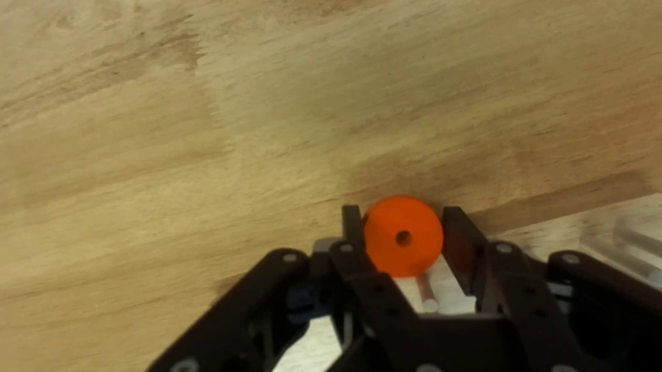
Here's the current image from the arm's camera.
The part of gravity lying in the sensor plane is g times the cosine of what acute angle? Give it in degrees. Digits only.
80

